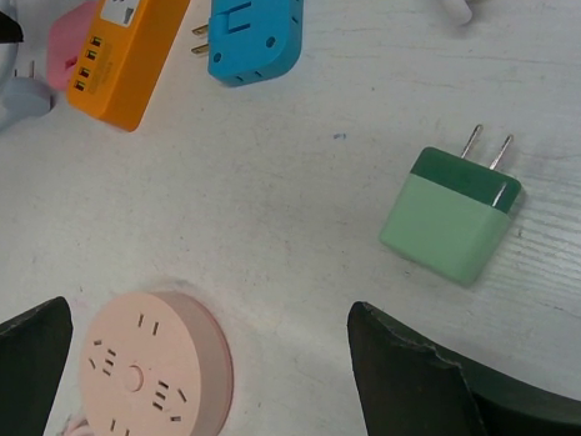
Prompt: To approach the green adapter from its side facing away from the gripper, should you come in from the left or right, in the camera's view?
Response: right

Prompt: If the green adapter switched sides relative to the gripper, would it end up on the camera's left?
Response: yes

